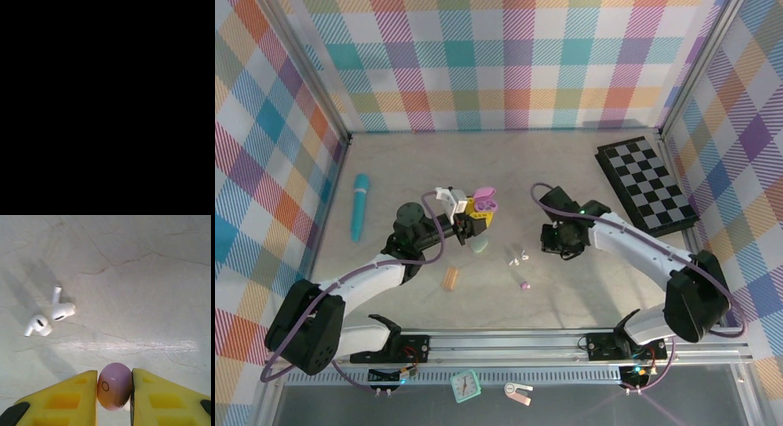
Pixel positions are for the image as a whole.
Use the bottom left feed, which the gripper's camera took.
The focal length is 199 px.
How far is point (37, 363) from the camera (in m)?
0.216
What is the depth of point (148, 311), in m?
0.175
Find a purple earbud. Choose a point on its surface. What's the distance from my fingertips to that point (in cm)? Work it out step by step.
Where the fingertips would meet: at (113, 380), depth ≈ 9.3 cm
Purple earbud: at (114, 386), depth ≈ 8.0 cm
Forward = object depth - fingertip depth = 8.0 - 9.3 = -1.3 cm
Right of the fingertips ≈ 0.0 cm
Down from the fingertips ≈ -0.2 cm
Distance = √(forward² + right² + down²) = √((-1.3)² + 0.0² + (-0.2)²) = 1.3 cm
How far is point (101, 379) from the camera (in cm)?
8.4
